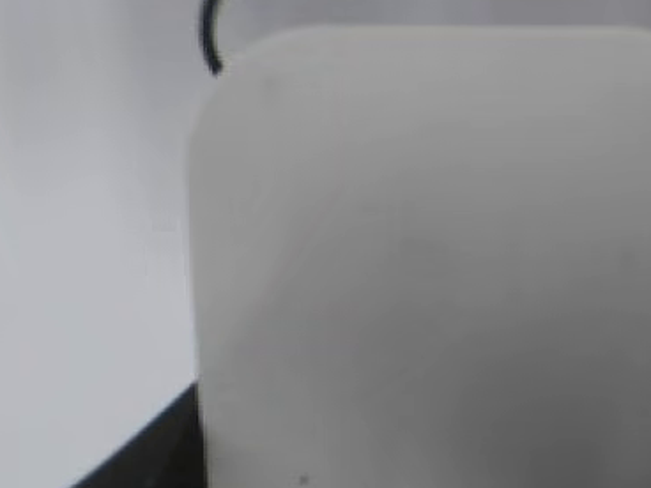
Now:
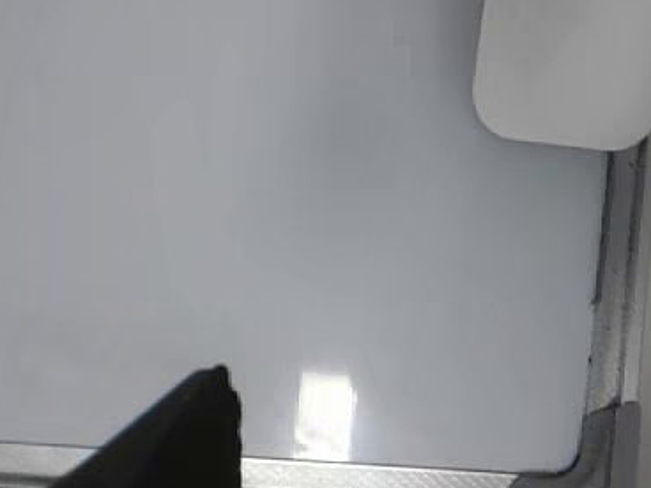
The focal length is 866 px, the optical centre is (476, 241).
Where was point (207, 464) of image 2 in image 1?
on the gripper
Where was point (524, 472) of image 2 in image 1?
out of view
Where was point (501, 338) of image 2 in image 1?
out of view
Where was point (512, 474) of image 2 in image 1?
out of view
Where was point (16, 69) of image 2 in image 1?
out of view
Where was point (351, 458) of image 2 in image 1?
out of view
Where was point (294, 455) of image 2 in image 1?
out of view
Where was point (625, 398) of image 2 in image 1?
out of view
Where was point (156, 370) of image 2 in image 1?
out of view
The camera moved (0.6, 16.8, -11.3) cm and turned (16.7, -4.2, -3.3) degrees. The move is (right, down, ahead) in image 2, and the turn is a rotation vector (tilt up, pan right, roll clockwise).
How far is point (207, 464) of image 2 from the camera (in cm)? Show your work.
Same point in image 1: it moves with the camera, so can't triangulate
Estimated depth ≈ 10.5 cm
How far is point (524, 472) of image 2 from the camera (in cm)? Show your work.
Same point in image 1: out of view, so can't triangulate
Estimated depth ≈ 30.8 cm
